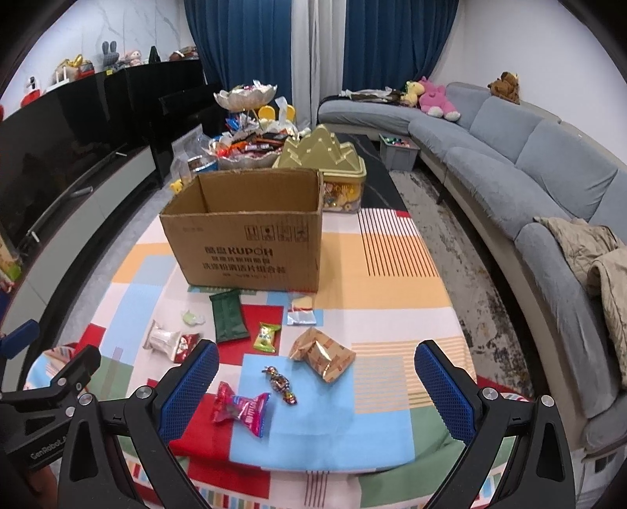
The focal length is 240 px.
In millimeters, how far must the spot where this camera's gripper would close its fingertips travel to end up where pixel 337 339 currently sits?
224

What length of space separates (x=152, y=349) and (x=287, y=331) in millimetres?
230

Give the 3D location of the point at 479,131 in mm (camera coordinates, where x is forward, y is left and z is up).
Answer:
(1417, -1340, 1147)

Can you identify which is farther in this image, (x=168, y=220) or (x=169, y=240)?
(x=169, y=240)

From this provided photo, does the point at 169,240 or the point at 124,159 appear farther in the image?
the point at 124,159

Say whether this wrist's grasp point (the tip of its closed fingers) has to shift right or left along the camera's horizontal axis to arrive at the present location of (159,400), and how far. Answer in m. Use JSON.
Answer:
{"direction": "left", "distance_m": 0.055}

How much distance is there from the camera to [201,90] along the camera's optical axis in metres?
1.641

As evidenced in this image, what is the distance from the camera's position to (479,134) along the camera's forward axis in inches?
55.75

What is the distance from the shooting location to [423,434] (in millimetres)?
237

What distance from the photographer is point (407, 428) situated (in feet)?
0.805

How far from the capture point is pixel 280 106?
79.4cm

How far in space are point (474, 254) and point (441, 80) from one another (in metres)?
2.379

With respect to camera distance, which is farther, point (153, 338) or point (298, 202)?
point (298, 202)

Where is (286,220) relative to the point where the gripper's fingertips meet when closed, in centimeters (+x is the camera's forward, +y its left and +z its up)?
(16.1, 3.8, 9.7)

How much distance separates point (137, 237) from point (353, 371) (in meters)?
1.492

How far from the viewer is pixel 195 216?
11.39 inches

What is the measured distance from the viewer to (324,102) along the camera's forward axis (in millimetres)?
1803

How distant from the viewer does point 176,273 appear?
42.8 cm

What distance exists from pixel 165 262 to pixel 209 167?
0.228m

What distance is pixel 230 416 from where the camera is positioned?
0.248m

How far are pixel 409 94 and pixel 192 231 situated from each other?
2644 mm

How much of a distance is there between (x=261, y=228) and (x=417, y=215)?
1.197 meters

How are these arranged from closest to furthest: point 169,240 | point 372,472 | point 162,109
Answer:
point 372,472
point 169,240
point 162,109

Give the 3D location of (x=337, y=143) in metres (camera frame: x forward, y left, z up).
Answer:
(0.480, -0.045, 0.279)

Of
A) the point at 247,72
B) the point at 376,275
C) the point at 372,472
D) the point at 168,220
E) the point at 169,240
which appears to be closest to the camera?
the point at 372,472

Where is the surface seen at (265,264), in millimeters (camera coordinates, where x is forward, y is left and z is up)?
(348, 76, 8)

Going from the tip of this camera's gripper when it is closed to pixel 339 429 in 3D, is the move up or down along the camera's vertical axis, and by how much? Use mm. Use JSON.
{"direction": "down", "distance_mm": 160}
